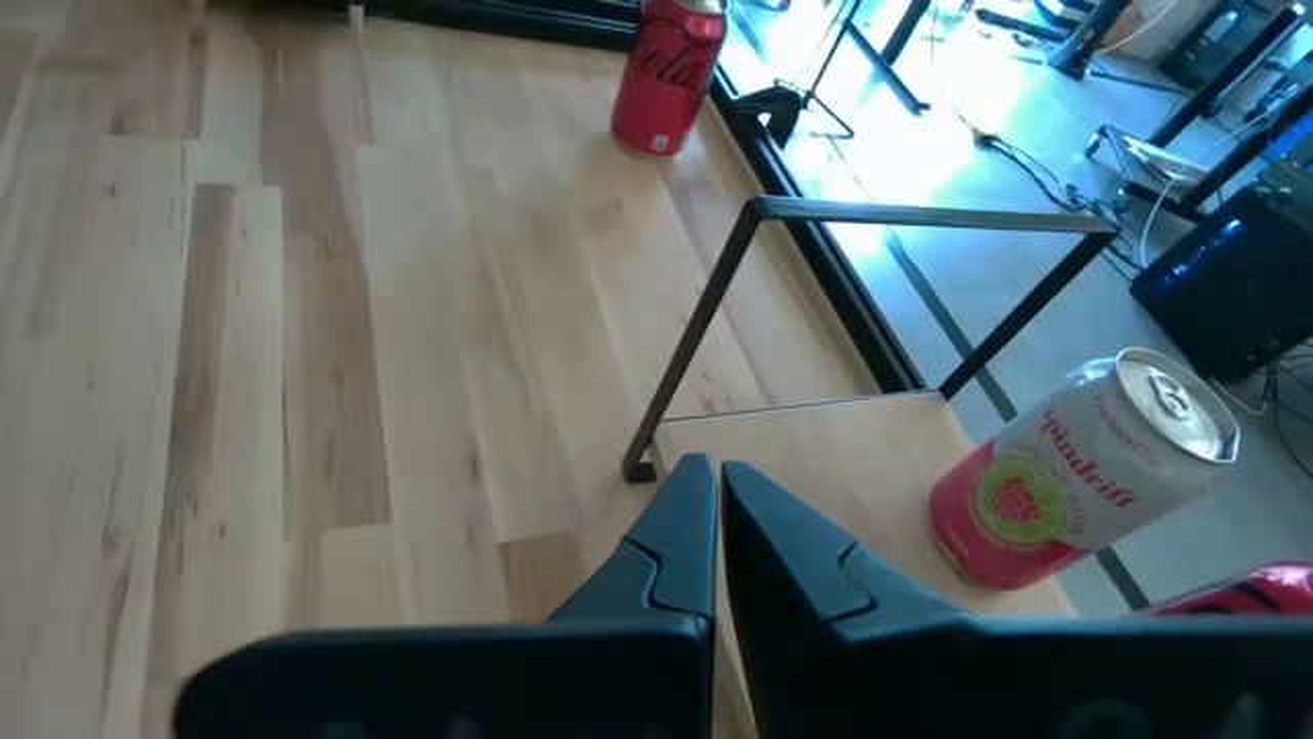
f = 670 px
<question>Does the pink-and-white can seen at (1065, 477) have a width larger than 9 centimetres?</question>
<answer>no</answer>
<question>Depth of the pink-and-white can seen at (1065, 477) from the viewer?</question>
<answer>27.0 centimetres</answer>
